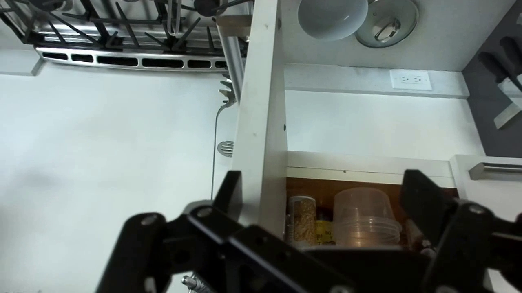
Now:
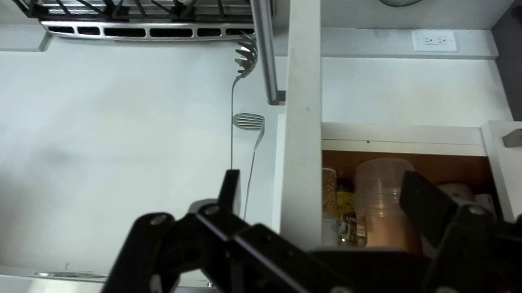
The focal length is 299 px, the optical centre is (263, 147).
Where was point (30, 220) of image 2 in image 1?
[3, 245]
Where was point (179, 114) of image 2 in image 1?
[165, 141]
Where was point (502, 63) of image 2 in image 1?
[473, 102]
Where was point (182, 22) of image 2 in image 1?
[173, 53]
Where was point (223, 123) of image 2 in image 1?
[206, 151]
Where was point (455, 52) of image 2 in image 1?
[430, 91]
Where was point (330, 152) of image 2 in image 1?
[308, 181]
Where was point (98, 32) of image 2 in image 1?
[91, 60]
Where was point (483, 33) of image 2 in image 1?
[455, 75]
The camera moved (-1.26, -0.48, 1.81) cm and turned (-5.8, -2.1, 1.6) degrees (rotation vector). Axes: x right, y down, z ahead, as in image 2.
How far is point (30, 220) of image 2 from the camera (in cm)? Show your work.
In image 1: (3, 245)
Lens distortion: small
With the camera's turn undone = (3, 245) rotated by (5.8, 2.1, -1.6) degrees = (31, 217)
Disparity in y = 217 - 220 = -3 px, too small to triangulate
Depth by eye ≈ 74.6 cm
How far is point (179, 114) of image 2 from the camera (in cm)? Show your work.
In image 1: (165, 141)
Lens distortion: small
With the camera's turn undone = (165, 141) rotated by (5.8, 2.1, -1.6) degrees = (176, 113)
Disparity in x = 176 - 179 = -3 px, too small to triangulate
Depth by eye ≈ 85.2 cm
